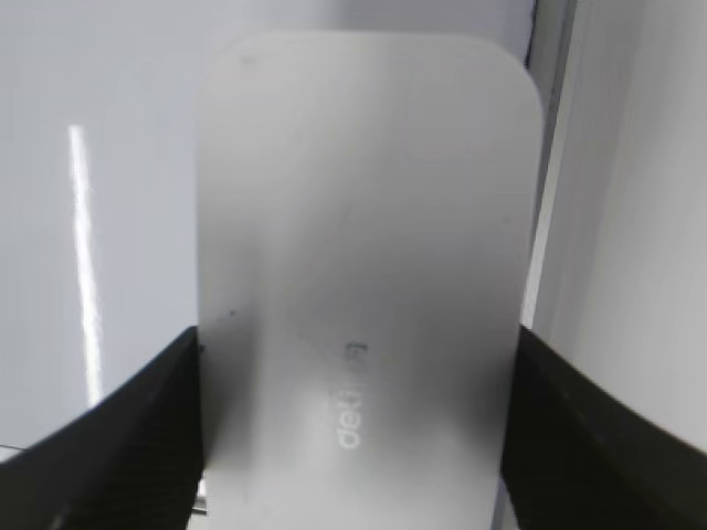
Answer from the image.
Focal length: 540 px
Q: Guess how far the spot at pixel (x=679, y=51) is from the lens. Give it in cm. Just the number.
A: 20.3
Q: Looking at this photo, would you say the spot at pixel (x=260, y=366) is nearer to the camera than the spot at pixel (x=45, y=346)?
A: Yep.
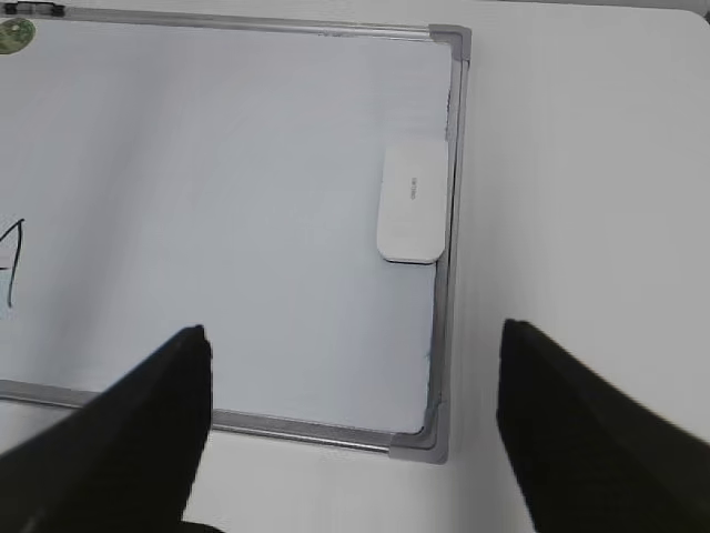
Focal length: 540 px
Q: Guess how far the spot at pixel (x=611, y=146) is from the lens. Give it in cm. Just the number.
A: 54.4
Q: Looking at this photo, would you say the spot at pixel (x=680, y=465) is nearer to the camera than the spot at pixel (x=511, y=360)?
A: Yep.
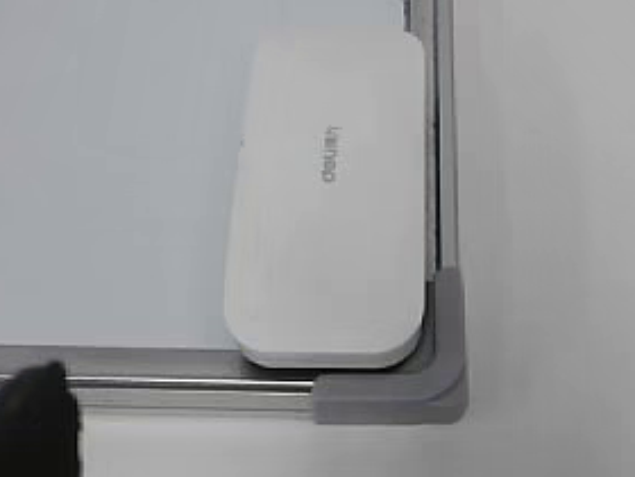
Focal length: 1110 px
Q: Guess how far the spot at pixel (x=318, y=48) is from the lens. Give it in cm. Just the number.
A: 41.7
